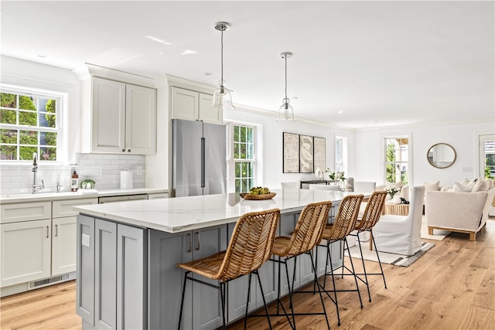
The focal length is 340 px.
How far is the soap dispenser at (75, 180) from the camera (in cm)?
403.5
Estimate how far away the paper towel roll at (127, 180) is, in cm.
452.0
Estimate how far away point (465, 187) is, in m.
5.594
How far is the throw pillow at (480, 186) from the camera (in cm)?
553.7
